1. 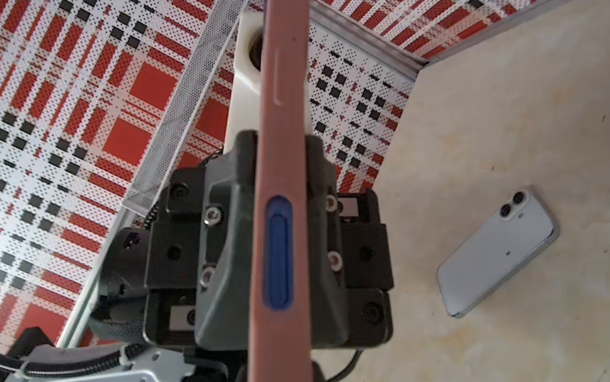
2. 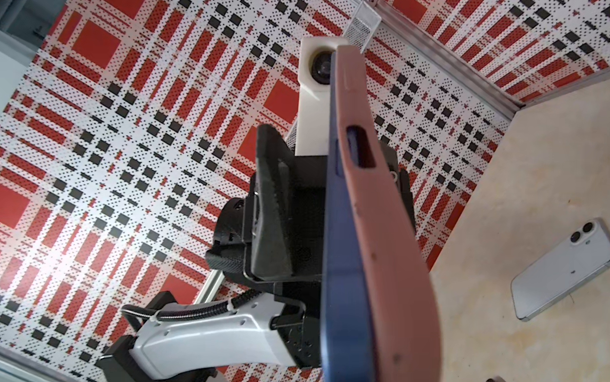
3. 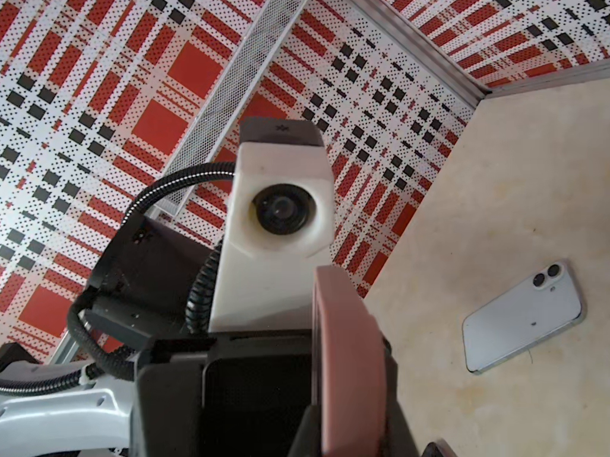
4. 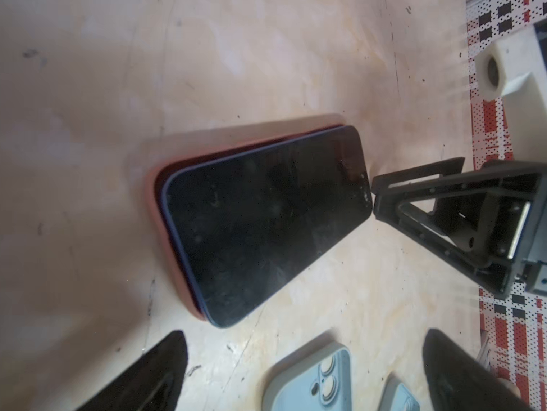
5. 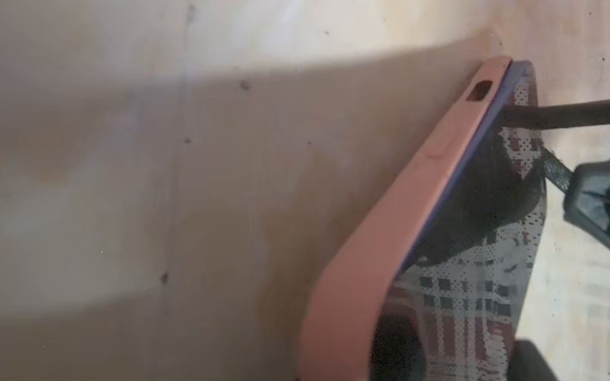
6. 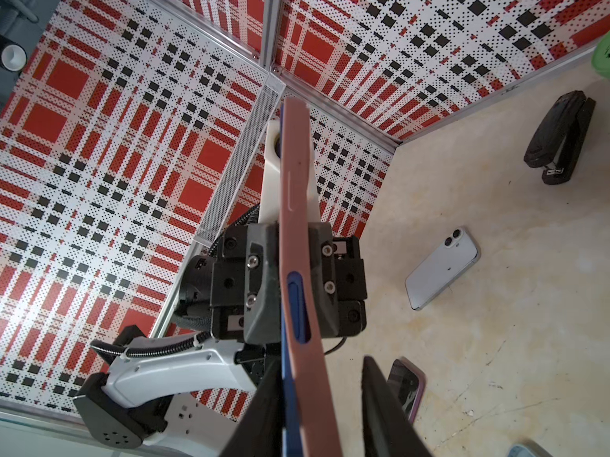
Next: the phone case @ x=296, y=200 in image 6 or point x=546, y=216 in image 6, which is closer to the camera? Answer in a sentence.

Weighing the phone case @ x=296, y=200 in image 6 against point x=546, y=216 in image 6 for camera distance, the nearer is the phone case @ x=296, y=200 in image 6.

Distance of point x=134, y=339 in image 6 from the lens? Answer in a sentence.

Relative to the camera, point x=134, y=339 in image 6 sits at a depth of 370 mm.

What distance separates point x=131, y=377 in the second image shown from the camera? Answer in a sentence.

The image puts point x=131, y=377 in the second image shown at a depth of 380 mm.

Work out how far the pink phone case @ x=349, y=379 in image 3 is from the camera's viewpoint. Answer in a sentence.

The pink phone case @ x=349, y=379 in image 3 lies at roughly 79 mm from the camera.

